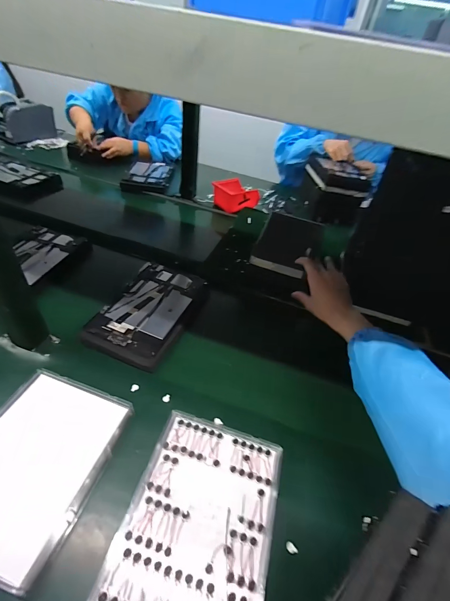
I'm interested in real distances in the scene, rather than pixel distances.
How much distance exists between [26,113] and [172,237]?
741 mm

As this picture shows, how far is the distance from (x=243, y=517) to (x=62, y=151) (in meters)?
1.447

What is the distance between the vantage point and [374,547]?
0.205 metres

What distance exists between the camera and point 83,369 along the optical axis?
0.485 m

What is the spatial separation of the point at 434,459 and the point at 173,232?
1372 mm

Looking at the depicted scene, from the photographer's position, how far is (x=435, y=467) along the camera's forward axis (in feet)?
0.887

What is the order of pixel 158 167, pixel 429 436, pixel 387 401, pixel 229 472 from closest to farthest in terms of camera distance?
pixel 429 436 → pixel 387 401 → pixel 229 472 → pixel 158 167

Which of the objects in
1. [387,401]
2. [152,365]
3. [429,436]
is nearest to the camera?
[429,436]

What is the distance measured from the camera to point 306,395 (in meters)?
0.603

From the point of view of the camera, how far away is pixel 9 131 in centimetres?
111.5

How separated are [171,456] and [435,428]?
0.310 m

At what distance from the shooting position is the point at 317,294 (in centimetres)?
52.7

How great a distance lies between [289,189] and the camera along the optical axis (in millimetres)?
1262

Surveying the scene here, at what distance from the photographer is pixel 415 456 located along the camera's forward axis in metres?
0.289

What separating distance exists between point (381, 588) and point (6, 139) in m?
1.585

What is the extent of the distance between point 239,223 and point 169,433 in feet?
2.114

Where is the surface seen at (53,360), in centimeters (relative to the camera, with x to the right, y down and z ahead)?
(-29.0, 10.2, 48.9)

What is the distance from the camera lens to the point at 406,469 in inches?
11.73

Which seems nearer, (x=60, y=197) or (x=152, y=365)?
(x=152, y=365)

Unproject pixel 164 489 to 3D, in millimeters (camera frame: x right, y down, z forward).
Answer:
(-76, 237, 361)

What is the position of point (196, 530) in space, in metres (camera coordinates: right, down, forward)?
(-0.034, 0.268, 0.336)

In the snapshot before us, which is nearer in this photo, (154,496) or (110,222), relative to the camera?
(154,496)

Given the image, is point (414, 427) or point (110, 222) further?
point (110, 222)
